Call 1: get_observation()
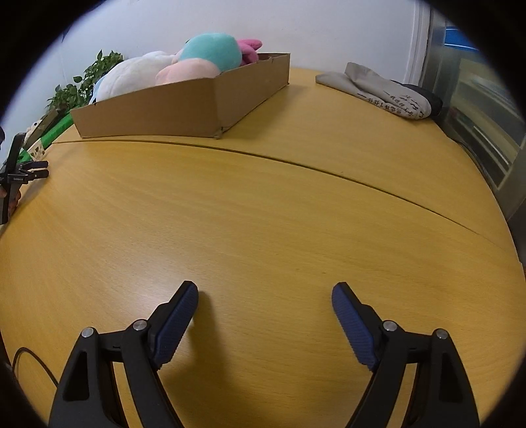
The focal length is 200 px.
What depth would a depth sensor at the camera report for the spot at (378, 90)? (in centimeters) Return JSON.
{"answer_cm": 38.4}

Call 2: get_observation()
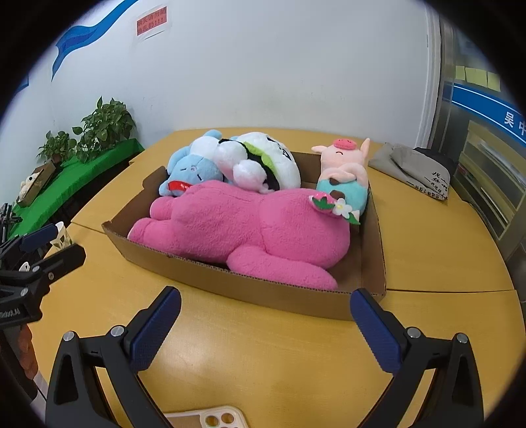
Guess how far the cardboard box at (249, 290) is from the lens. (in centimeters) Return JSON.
{"answer_cm": 24.4}

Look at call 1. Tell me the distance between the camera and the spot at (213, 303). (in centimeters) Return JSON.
{"answer_cm": 12.1}

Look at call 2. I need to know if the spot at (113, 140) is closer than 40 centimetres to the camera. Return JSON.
{"answer": false}

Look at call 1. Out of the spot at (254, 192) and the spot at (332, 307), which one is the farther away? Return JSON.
{"answer": "spot at (254, 192)"}

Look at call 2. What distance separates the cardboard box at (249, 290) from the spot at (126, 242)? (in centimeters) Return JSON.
{"answer_cm": 20.7}

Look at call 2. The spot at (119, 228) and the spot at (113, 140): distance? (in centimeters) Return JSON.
{"answer_cm": 104.9}

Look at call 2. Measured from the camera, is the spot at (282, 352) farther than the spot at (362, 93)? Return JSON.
{"answer": false}

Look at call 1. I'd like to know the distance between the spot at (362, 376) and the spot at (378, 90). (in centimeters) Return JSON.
{"answer_cm": 59.3}

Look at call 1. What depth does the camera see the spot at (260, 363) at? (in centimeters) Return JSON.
{"answer_cm": 9.8}

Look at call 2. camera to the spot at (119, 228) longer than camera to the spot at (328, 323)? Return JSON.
{"answer": true}

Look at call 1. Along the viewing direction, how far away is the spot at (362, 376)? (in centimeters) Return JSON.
{"answer_cm": 8.8}

